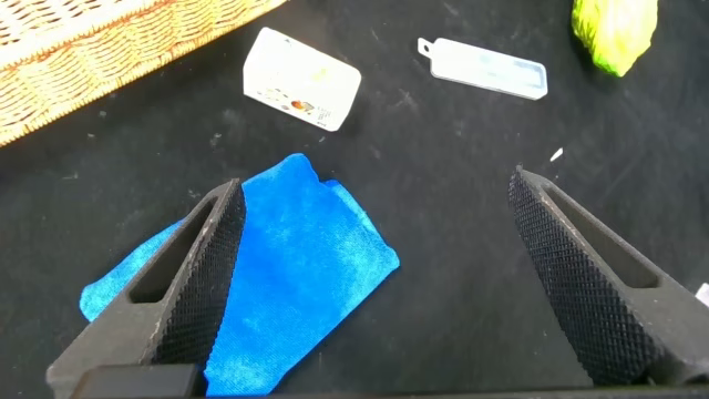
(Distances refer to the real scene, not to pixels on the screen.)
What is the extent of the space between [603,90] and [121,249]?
493 mm

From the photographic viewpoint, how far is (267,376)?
21.3cm

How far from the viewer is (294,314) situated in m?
0.223

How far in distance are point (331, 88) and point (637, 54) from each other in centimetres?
33.1

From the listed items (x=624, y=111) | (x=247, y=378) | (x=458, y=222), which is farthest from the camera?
(x=624, y=111)

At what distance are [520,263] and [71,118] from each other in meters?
0.369

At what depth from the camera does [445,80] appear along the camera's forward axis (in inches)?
13.37

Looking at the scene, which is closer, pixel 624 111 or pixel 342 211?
pixel 342 211

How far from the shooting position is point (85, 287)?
210 millimetres

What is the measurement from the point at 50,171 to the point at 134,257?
91mm

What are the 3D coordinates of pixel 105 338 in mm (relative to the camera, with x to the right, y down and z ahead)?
(-47, 27, 69)

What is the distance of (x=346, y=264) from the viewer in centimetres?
24.1

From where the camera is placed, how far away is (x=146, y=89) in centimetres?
26.4

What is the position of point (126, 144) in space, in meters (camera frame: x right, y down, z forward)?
(-0.156, -0.038, 0.252)

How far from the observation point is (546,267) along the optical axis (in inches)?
4.02

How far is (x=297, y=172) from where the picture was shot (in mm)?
227

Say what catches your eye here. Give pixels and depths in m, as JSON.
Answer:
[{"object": "blue towel", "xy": [288, 266], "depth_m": 0.227}]
